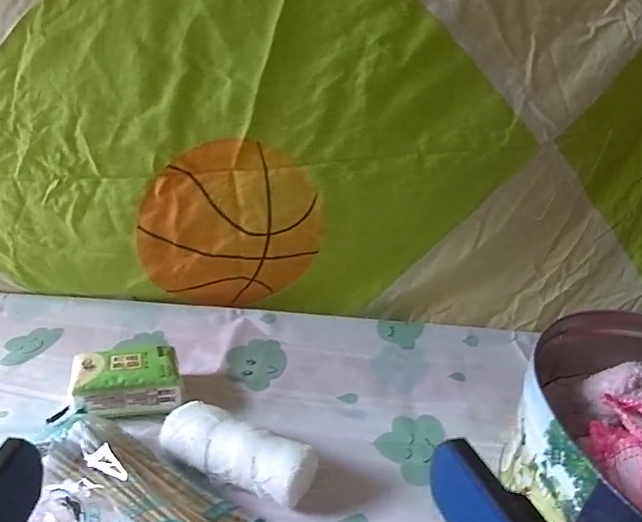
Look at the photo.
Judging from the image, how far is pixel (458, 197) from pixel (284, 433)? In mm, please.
Close to 223 millimeters.

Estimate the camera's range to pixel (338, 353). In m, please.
About 0.359 meters.

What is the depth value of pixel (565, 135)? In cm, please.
Its depth is about 34.0 centimeters.

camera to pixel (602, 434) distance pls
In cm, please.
I'd estimate 18.2 centimeters.

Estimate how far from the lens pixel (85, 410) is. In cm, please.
Estimated at 23.5 centimeters.

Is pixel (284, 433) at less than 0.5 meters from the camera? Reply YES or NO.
YES

